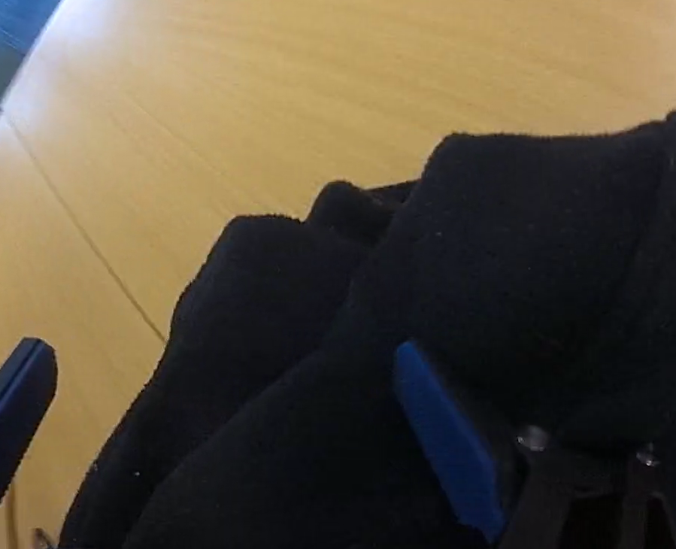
- point (436,126) camera depth (m): 0.212
- point (122,249) distance to camera (m): 0.301
- point (465,85) observed depth (m): 0.208
- lens-to-point (174,121) distance (m): 0.306
